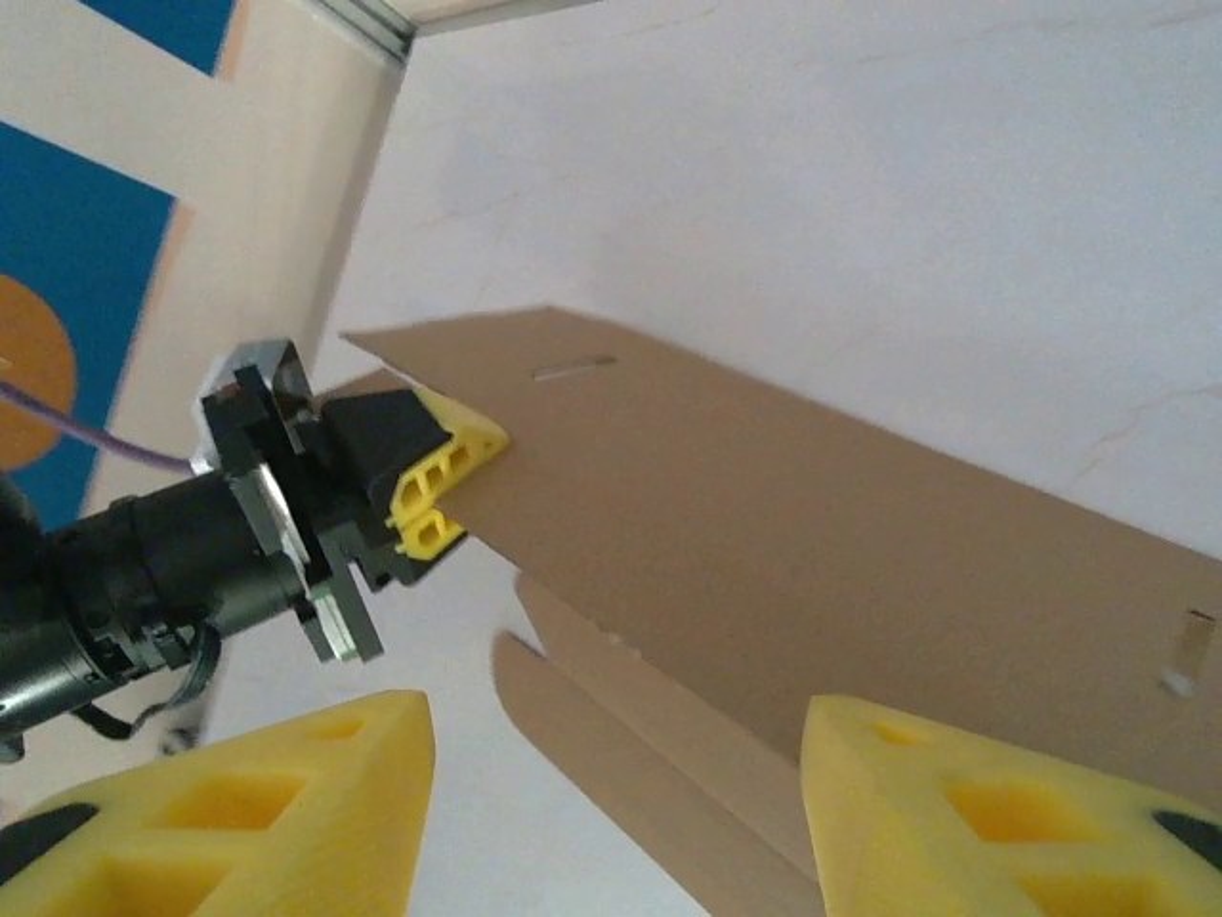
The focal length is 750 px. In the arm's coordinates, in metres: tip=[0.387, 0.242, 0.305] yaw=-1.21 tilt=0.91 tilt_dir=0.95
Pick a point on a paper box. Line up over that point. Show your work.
Paper box: at (802, 518)
Spot straight below the gripper: (899, 688)
Error right in the image ≈ -0.038 m
Error up in the image ≈ 0.054 m
Image right, in the arm's axes = (cos(yaw), sin(yaw)) = (cos(-1.21), sin(-1.21)) = (0.353, -0.936)
Image up, in the arm's axes = (-sin(yaw), cos(yaw)) = (0.936, 0.353)
Move = error right * image right + error up * image up = -0.038 * (0.353, -0.936) + 0.054 * (0.936, 0.353) = (0.037, 0.055) m
Target = tip + move = (0.387, 0.242) + (0.037, 0.055) = (0.424, 0.297) m
Length of the move = sqrt(0.037^2 + 0.055^2) = 0.066 m
Lined up already (within 0.02 m)? 0.066 >= 0.02, so no
